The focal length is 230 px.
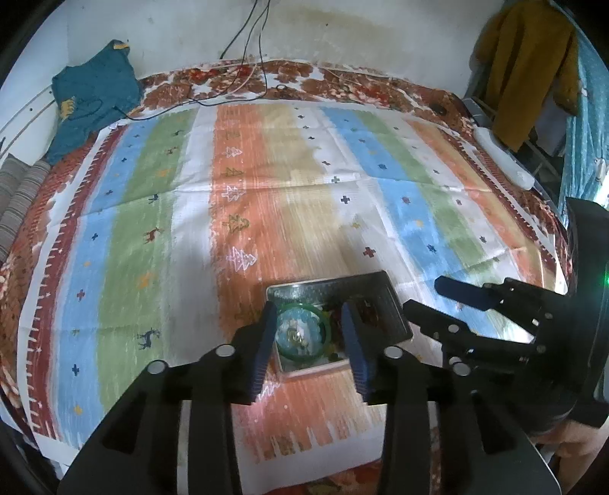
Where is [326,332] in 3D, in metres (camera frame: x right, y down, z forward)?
(0.020, 0.096, 0.263)

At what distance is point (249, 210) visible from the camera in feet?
1.170

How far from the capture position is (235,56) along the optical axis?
685mm

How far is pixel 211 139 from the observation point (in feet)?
1.474

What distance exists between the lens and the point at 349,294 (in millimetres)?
275

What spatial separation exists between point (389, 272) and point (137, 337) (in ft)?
1.141

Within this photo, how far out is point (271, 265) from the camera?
0.310 m

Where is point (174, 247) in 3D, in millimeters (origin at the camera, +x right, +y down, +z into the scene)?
(-189, -5, 292)

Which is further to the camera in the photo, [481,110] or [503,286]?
[481,110]

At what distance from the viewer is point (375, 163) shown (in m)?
0.493

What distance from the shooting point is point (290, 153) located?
0.458 m

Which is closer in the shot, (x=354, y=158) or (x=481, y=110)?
(x=354, y=158)

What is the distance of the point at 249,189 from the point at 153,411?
373 millimetres

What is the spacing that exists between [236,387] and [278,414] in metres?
0.183

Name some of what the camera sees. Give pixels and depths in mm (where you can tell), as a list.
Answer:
- teal garment [91,99]
- floral sheet [343,84]: 753 mm
- mustard garment [525,69]

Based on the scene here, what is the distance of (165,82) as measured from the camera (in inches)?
23.26

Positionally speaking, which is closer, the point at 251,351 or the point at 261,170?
the point at 251,351

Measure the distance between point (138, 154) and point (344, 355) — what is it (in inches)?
22.45
